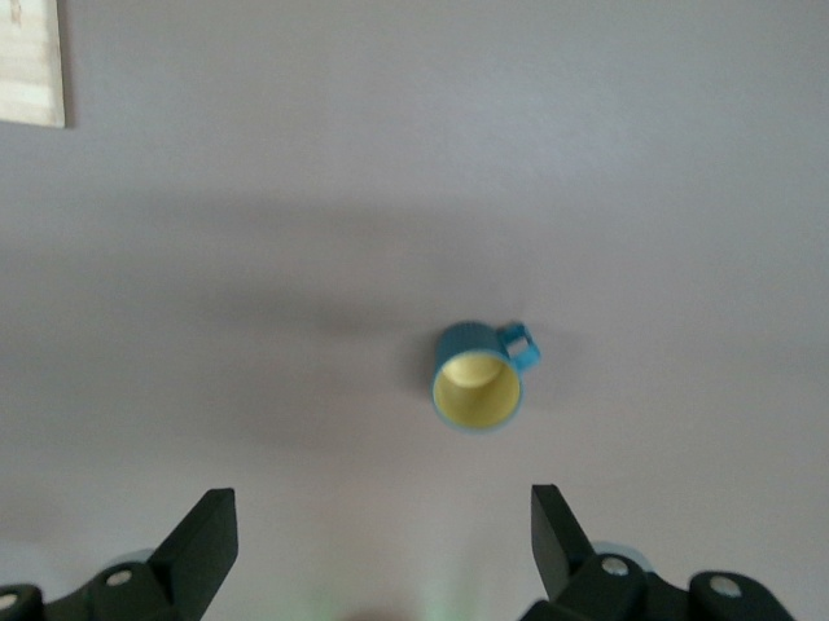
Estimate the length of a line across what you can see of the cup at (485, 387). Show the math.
Real size ~ 10.5 cm
Endpoints: (484, 430), (487, 325)
Apparent size = sqrt((487 - 484)**2 + (430 - 325)**2) = 105 px
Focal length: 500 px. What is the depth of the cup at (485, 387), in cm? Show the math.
Distance = focal length * real size / apparent size = 500 * 10.5 / 105 = 50.0 cm
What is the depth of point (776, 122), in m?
0.458
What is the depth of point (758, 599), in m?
0.091
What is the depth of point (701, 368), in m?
0.531
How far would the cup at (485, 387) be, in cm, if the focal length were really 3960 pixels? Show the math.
Distance = focal length * real size / apparent size = 3960 * 10.5 / 105 = 396.0 cm
